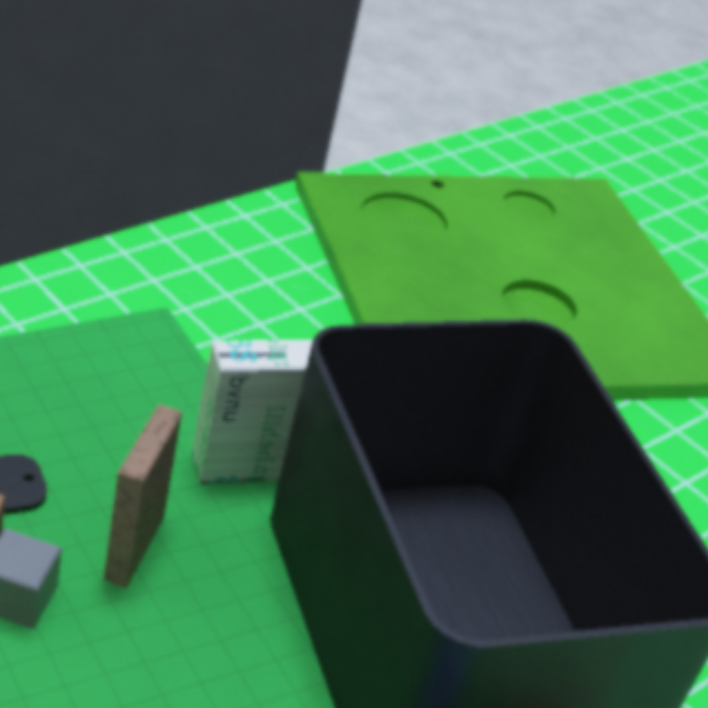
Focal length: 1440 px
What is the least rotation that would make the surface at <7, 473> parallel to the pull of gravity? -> 90 degrees
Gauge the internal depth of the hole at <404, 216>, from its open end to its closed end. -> 0.3 centimeters
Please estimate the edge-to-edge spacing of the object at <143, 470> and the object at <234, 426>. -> 2.3 centimeters
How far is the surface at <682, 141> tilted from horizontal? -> 0 degrees
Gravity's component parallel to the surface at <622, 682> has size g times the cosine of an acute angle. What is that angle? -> 0 degrees
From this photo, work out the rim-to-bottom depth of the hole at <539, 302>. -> 0.5 centimeters
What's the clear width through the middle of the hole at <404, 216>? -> 4.1 centimeters
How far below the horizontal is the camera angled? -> 37 degrees
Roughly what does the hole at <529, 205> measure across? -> 2.6 centimeters
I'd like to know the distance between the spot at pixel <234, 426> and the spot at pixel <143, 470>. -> 6.5 centimeters
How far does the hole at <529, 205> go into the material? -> 0.3 centimeters
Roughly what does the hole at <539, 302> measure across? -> 3.4 centimeters
